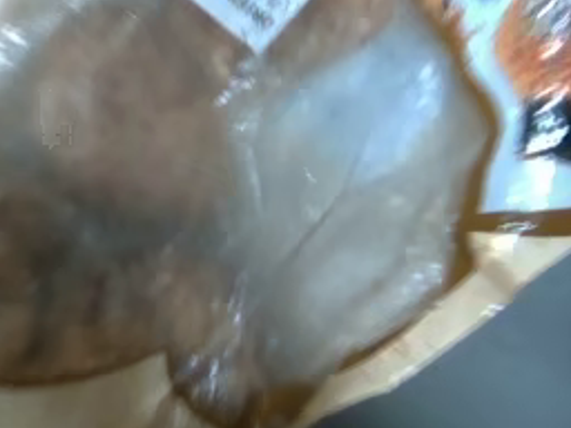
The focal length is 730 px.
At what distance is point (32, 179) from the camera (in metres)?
0.148

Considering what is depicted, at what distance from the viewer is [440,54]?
14.6 cm

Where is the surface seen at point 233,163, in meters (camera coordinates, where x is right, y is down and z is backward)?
(-0.011, -0.010, -0.150)

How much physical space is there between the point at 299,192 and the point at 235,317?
0.029 meters

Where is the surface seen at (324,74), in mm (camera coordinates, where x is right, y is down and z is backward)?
(7, -28, -147)

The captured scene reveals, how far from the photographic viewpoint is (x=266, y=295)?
15.4 cm

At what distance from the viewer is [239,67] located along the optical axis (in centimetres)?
14.8

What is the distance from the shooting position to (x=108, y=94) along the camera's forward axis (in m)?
0.148

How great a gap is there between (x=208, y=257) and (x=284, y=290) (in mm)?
17

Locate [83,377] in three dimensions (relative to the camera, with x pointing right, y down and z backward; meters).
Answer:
(-0.040, 0.033, -0.140)

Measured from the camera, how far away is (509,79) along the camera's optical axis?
0.484ft

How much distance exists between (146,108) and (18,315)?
0.050m

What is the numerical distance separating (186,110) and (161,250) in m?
0.030

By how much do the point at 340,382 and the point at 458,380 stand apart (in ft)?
0.086

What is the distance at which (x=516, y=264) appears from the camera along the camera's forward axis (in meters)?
0.161

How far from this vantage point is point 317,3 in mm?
144

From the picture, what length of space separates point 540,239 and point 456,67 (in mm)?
41

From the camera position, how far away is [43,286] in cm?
14.4

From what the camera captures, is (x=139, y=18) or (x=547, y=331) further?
(x=547, y=331)

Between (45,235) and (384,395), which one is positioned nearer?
(45,235)
